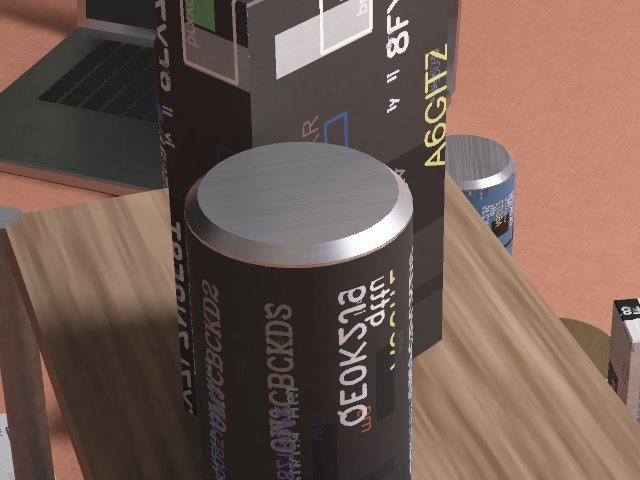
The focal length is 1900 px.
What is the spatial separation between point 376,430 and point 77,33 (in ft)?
3.53

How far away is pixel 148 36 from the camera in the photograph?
5.180 feet

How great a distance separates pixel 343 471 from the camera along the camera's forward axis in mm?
562

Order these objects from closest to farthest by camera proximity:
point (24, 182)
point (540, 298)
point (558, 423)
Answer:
point (558, 423) → point (540, 298) → point (24, 182)

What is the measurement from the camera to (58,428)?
1.16 metres

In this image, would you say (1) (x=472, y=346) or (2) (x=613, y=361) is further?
(2) (x=613, y=361)

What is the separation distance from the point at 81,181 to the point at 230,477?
2.758ft

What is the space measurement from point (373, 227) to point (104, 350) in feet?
0.63

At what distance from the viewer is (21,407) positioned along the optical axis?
81.4 centimetres

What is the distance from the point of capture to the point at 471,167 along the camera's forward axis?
1.17 metres

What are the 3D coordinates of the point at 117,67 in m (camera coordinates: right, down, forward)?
(-0.163, -0.139, 1.534)

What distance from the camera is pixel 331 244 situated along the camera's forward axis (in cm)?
52.3

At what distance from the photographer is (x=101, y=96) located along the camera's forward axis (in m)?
1.49

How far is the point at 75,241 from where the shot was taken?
75.6cm

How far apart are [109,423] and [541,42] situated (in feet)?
3.25

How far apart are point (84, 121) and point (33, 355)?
0.67 m

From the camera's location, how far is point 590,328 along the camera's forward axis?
1.17m

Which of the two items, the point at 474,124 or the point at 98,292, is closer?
the point at 98,292

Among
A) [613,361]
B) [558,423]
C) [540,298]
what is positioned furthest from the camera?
[613,361]

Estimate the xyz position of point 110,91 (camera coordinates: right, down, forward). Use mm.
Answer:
(-165, -117, 1499)

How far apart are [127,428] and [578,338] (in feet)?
1.83

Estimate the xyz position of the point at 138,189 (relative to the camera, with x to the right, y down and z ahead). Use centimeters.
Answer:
(-13.1, -3.6, 137.4)

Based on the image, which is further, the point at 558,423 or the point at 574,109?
the point at 574,109
